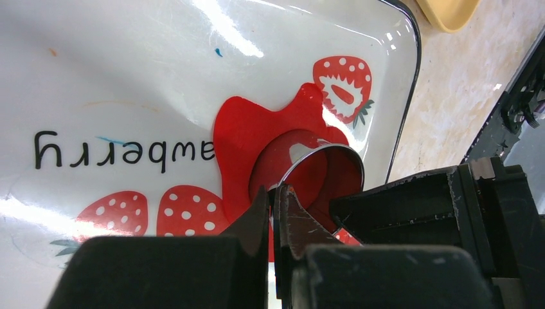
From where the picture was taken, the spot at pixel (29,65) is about 10.2 centimetres away.
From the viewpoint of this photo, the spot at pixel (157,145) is 13.7 centimetres away.
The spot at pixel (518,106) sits 38.0 centimetres from the camera.
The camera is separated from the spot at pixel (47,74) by 10.6 centimetres.
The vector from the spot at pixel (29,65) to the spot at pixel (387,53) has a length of 20.8 centimetres.
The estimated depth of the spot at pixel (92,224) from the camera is 13.2 centimetres.
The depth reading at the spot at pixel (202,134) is 14.8 centimetres.
